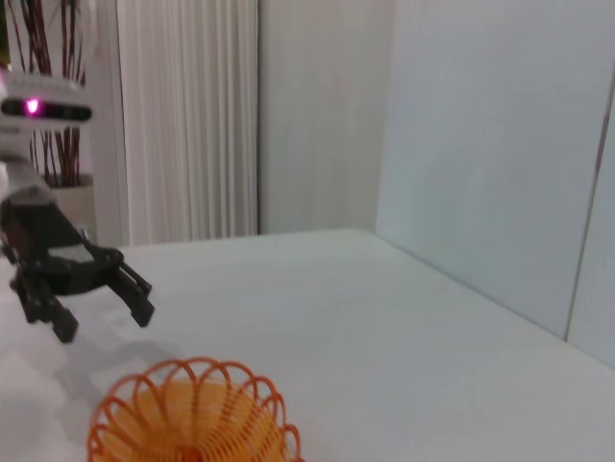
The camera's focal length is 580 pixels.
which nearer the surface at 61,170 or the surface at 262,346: surface at 262,346
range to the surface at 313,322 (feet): 2
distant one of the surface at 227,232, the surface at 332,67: surface at 227,232
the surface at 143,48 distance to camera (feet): 5
